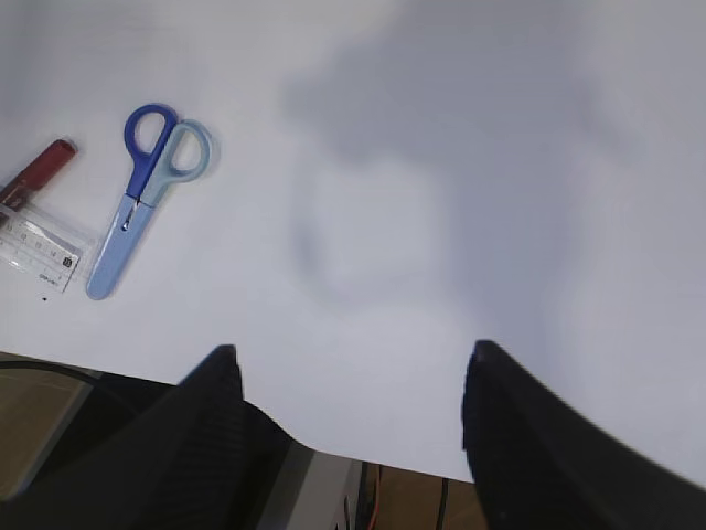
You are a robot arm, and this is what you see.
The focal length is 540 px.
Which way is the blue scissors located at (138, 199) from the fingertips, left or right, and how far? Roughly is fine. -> Taken left-right from the claw, the blue scissors located at (138, 199) is located 5 in left.
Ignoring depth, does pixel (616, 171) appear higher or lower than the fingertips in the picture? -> Pixel (616, 171) is higher in the picture.
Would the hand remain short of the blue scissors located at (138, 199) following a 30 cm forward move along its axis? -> Nope
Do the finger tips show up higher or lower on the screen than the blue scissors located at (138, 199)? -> The finger tips are lower in the photo.
